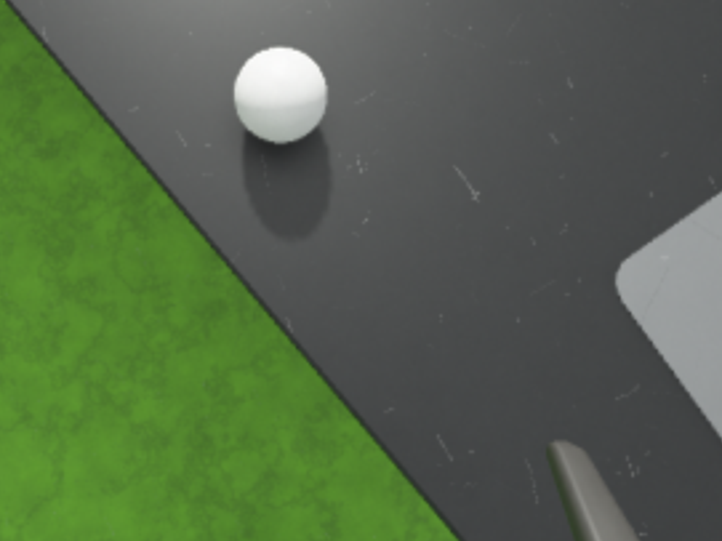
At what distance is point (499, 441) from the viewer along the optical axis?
320 mm

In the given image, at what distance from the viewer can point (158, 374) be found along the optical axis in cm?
117.2

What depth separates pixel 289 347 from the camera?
3.979 ft

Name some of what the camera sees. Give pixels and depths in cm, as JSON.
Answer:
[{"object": "ball", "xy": [281, 94], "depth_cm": 27.7}]

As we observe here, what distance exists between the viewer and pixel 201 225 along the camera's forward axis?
308mm

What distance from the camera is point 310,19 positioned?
1.069 feet

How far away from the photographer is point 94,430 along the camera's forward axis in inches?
45.16

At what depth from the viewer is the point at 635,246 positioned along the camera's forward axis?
0.340 meters
